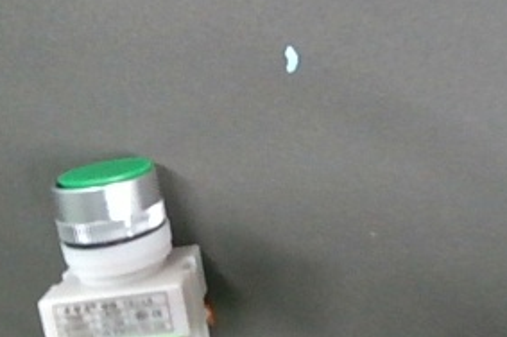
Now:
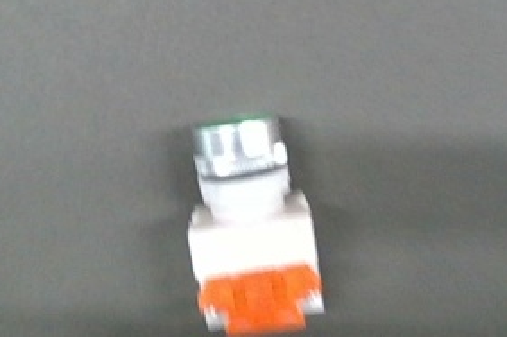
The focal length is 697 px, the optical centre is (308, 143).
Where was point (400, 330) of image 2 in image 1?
[338, 27]
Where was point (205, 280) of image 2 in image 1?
out of view
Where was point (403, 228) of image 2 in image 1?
out of view
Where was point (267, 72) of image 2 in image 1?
out of view
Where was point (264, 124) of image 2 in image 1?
out of view
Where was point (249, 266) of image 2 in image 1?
out of view
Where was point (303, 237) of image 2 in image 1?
out of view
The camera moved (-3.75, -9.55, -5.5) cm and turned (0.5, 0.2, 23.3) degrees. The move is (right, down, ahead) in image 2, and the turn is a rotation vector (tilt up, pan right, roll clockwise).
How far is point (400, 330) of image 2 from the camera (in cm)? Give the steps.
In image 1: (338, 27)
Lens distortion: small
Corrected for the turn = (338, 27) rotated by (-0.5, -0.2, -23.3) degrees = (289, 31)
Shift in y = 31 - 330 = -299 px
Pixels from centre = 31 - 143 = -112 px
Depth = (focal length · move down - pixels from centre · move ahead) / shift = (697 · (-9.55) - (-112) · (-5.5)) / (-299) = (-6656.35 - 616) / (-299) = -7272.35 / (-299) = 24.3 cm
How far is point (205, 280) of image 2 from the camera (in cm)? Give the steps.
In image 1: out of view, so can't triangulate
Depth by eye ≈ 20.3 cm
